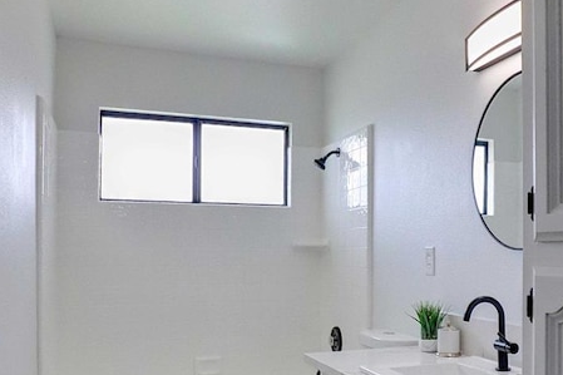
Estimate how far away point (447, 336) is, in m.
2.62
